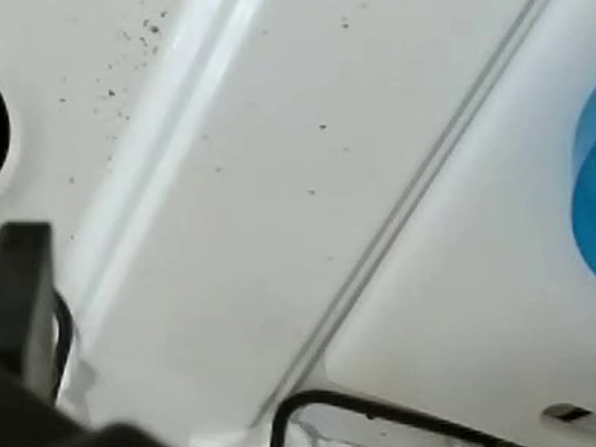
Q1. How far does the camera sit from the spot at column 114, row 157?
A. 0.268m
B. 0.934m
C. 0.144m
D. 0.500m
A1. D. 0.500m

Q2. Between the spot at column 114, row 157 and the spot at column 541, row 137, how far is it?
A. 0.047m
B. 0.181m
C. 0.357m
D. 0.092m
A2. B. 0.181m

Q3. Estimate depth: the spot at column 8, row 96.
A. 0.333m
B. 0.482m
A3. B. 0.482m

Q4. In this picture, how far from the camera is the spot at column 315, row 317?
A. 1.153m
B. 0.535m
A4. B. 0.535m

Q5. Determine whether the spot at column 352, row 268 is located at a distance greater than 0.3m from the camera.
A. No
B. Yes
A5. B. Yes

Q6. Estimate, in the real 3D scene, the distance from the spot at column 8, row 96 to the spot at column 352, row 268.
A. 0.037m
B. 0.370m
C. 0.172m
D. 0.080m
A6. C. 0.172m

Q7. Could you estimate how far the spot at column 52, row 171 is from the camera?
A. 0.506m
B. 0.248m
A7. A. 0.506m

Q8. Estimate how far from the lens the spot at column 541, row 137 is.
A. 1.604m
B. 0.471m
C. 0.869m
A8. B. 0.471m

